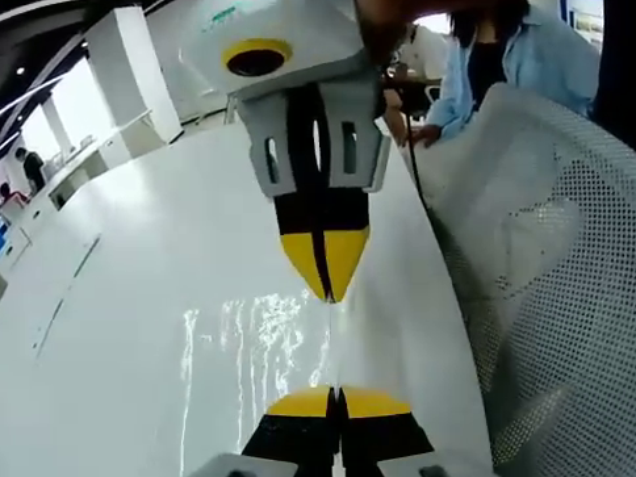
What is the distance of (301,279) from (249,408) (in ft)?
0.417

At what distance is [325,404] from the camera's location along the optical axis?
0.289 ft

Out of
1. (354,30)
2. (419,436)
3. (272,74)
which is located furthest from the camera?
(272,74)

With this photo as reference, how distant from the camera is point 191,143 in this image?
726 mm

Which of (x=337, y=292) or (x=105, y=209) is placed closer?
(x=337, y=292)

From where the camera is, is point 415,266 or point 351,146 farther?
point 415,266

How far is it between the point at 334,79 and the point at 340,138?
0.032 meters

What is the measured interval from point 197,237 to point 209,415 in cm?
23.8

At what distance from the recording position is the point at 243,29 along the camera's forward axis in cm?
7.5

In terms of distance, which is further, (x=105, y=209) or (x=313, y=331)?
(x=105, y=209)

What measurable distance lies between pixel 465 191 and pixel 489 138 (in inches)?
2.41

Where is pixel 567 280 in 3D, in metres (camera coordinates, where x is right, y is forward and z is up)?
(0.168, 0.130, -0.025)

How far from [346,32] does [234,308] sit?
0.774 feet

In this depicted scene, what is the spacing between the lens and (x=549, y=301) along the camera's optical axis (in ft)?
0.460

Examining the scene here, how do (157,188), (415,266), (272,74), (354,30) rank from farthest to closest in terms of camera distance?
1. (157,188)
2. (415,266)
3. (272,74)
4. (354,30)

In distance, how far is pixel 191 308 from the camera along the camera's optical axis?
0.852 ft

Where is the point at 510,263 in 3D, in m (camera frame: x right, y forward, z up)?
(0.156, 0.186, -0.018)

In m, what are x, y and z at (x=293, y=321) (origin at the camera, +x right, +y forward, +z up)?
(-0.021, 0.227, -0.069)

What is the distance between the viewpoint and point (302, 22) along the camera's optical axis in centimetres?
7.7

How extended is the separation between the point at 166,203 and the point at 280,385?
415 mm

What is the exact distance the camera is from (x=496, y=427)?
0.132 m

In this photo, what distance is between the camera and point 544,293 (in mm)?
146

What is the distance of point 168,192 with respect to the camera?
49.4cm
